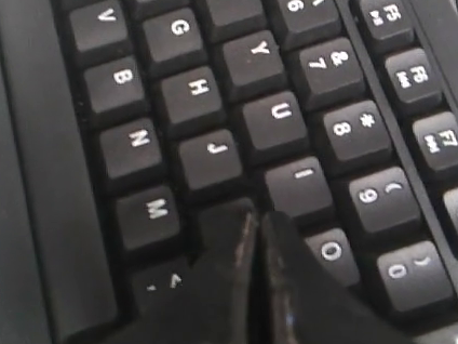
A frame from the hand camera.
Operator: left shift needed to align gripper with the keyboard at x=26, y=97?
Robot: yes
Operator: With 2 centimetres more along my pointing direction, would I still be short of the keyboard at x=26, y=97?
Robot: yes
